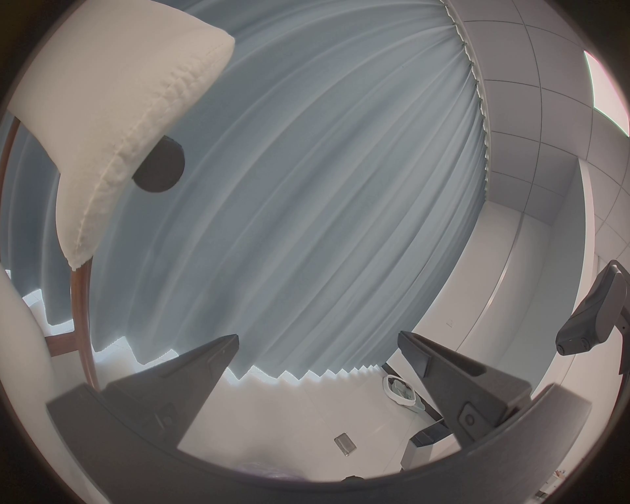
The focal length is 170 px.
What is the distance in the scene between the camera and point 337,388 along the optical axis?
1.027 metres

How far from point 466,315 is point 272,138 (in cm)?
239.6

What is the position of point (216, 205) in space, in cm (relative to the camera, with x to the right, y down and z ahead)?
(-21.8, -10.4, 33.6)

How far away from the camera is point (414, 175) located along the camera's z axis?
0.688 metres

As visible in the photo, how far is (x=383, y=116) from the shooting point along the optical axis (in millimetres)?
464

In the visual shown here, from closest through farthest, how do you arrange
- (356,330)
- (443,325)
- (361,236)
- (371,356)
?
(361,236), (356,330), (371,356), (443,325)

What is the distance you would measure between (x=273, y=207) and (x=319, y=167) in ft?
0.586

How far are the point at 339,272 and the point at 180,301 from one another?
1.982 ft

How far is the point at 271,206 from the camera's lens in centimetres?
48.2

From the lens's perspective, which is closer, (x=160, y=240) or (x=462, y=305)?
(x=160, y=240)

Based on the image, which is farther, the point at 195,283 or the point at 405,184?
the point at 405,184

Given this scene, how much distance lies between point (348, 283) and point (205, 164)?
2.238 feet

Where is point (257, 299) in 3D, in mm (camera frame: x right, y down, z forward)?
(-206, 167, 579)

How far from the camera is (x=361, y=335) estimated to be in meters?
1.076

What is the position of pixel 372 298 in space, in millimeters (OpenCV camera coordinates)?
(327, 264, 935)

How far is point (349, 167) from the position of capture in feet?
1.544

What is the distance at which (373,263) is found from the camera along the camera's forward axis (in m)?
0.767

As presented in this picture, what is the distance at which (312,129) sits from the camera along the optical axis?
415 millimetres

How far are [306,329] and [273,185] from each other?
2.088 feet

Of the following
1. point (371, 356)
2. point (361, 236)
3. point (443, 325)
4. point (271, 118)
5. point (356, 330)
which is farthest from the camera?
point (443, 325)

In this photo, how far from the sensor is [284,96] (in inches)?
12.90

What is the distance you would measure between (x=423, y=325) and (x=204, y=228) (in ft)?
7.612

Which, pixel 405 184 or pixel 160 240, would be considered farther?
pixel 405 184
